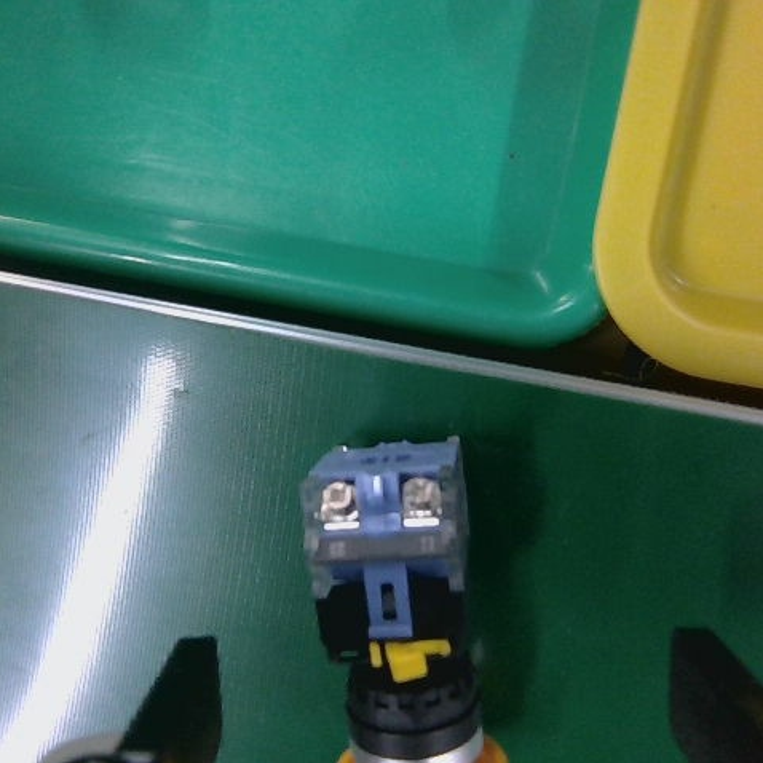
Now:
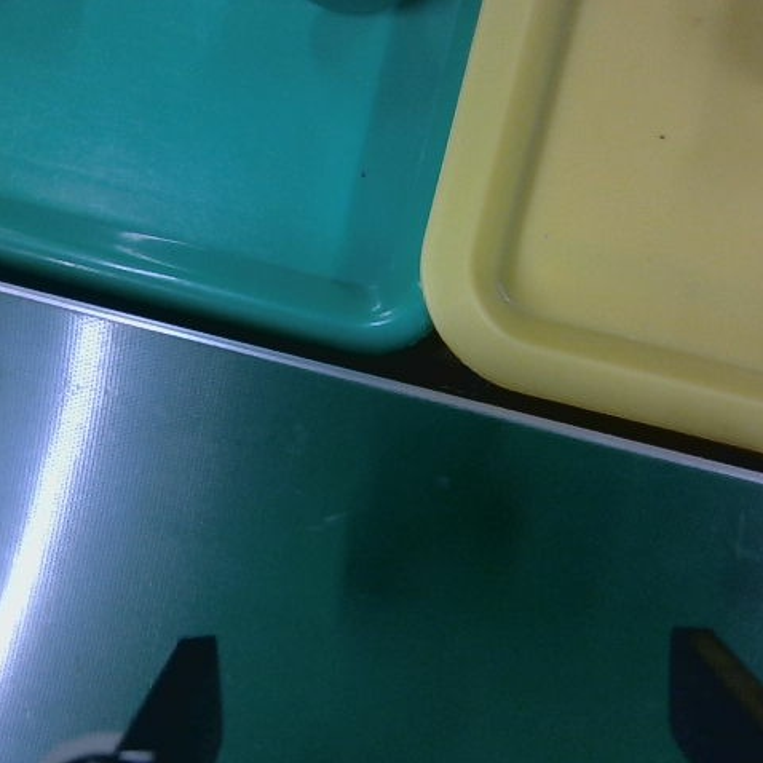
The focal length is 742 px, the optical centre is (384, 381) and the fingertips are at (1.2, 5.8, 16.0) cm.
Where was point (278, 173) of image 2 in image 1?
[423, 162]
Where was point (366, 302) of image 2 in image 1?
[532, 291]
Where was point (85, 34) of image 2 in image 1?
[211, 32]
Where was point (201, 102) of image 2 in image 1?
[337, 93]
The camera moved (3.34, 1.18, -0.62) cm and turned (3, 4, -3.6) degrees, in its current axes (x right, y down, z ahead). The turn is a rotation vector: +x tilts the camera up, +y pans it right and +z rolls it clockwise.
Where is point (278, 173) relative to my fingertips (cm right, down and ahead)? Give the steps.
In image 1: (423, 162)
Lens distortion: small
Corrected for the turn = (423, 162) rotated by (-3, -4, 3.6) degrees = (383, 205)
Parallax in x = 383 − 278 = 105 px
Pixels from centre = 383 − 384 = -1 px
Depth = (focal length × move right − pixels from centre × move ahead) ÷ parallax = (742 × 3.34 − (-1) × (-0.62)) ÷ 105 = (2478.28 − 0.62) ÷ 105 = 2477.66 ÷ 105 = 23.6 cm
Right of the camera = (x − centre x) × depth ÷ focal length = (278 − 384) × 23.6 ÷ 742 = -3.4 cm
Down from the camera = (y − centre y) × depth ÷ focal length = (173 − 381) × 23.6 ÷ 742 = -6.6 cm
From the fingertips = (right, down, depth) − fingertips = (-3.4, -6.6, 23.6) − (1.2, 5.8, 16.0) = (-4.6, -12.4, 7.6) cm
Between the fingers? no
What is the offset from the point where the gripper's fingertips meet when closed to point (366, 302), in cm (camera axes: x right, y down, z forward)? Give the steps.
In image 1: (532, 291)
Lens distortion: small
Corrected for the turn = (532, 291) rotated by (-3, -4, 3.6) degrees = (482, 339)
Parallax in x = 482 − 366 = 116 px
Pixels from centre = 482 − 384 = 98 px
Depth = (focal length × move right − pixels from centre × move ahead) ÷ parallax = (742 × 3.34 − 98 × (-0.62)) ÷ 116 = (2478.28 − (-60.76)) ÷ 116 = 2539.04 ÷ 116 = 21.9 cm
Right of the camera = (x − centre x) × depth ÷ focal length = (366 − 384) × 21.9 ÷ 742 = -0.5 cm
Down from the camera = (y − centre y) × depth ÷ focal length = (302 − 381) × 21.9 ÷ 742 = -2.3 cm
From the fingertips = (right, down, depth) − fingertips = (-0.5, -2.3, 21.9) − (1.2, 5.8, 16.0) = (-1.7, -8.1, 5.9) cm
Between the fingers? no
